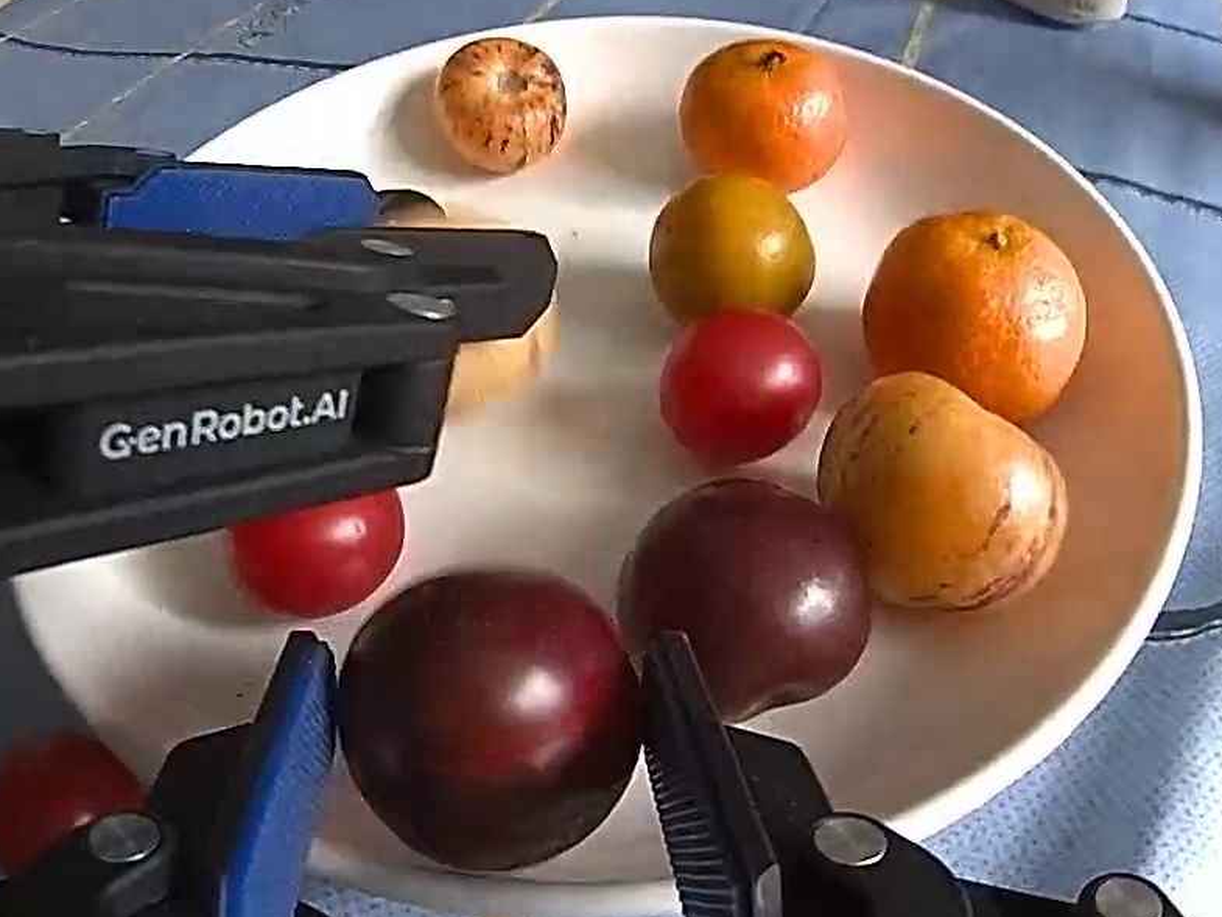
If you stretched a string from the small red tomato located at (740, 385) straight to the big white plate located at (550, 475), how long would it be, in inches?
roughly 1.8 in
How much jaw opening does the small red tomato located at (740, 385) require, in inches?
roughly 1.2 in
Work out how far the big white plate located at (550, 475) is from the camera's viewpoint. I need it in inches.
roughly 7.7 in
